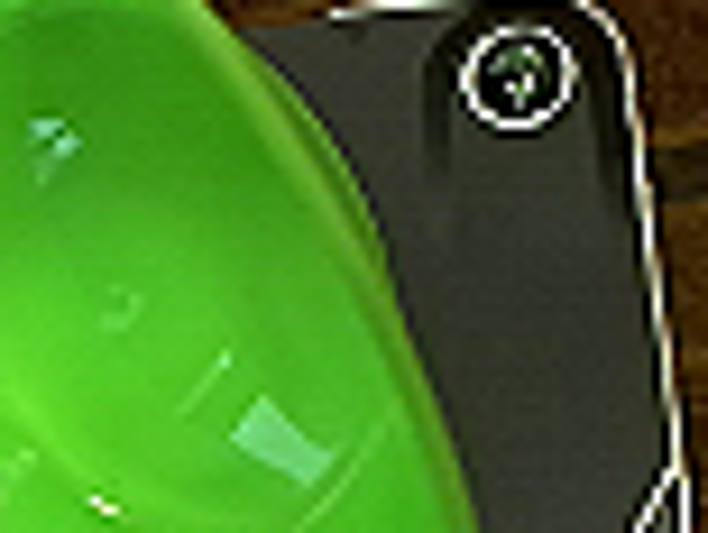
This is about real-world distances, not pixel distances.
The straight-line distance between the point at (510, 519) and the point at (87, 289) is 290 mm.
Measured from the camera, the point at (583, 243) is 420 mm away.
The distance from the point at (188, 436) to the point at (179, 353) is 18 mm.
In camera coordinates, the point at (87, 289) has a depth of 169 mm.
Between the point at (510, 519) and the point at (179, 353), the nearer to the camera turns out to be the point at (179, 353).
